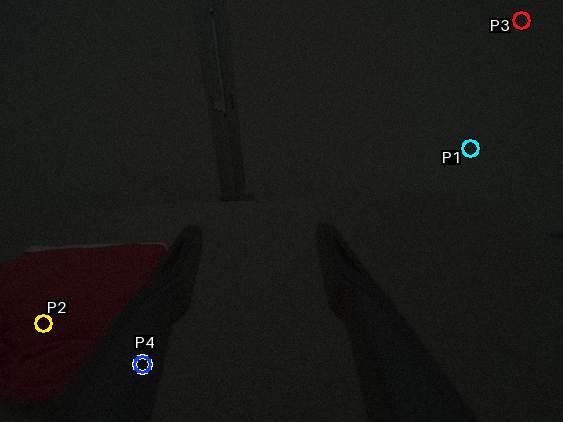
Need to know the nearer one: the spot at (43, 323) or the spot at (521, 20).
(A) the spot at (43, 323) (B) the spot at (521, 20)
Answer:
(A)
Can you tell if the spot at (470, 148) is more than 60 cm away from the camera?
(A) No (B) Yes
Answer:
(B)
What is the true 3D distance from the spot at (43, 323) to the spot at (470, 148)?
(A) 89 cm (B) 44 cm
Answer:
(A)
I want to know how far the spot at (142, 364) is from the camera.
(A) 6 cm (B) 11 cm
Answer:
(A)
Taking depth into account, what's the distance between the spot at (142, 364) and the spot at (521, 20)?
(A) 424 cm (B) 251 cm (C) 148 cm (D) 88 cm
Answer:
(D)
